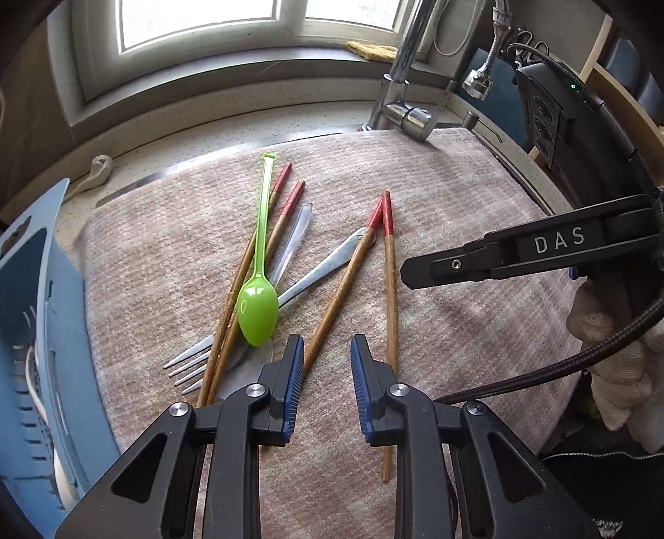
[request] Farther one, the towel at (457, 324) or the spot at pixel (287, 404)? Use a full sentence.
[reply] Of the pair the towel at (457, 324) and the spot at pixel (287, 404), the one farther out is the towel at (457, 324).
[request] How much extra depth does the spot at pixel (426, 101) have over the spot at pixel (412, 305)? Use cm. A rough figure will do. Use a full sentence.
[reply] From the viewpoint, the spot at pixel (426, 101) is farther than the spot at pixel (412, 305) by approximately 29 centimetres.
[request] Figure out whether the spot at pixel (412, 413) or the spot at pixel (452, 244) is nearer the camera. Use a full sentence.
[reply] Of the two, the spot at pixel (452, 244) and the spot at pixel (412, 413), the one nearest the camera is the spot at pixel (412, 413).
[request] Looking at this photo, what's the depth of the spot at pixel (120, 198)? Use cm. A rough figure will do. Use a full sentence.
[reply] In camera coordinates, the spot at pixel (120, 198) has a depth of 18 centimetres.
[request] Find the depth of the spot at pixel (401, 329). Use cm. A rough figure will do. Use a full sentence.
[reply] The distance between the lens and the spot at pixel (401, 329) is 17 centimetres.
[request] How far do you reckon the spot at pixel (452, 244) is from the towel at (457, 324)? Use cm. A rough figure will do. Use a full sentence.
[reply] The direct distance between the spot at pixel (452, 244) and the towel at (457, 324) works out to 8 centimetres.
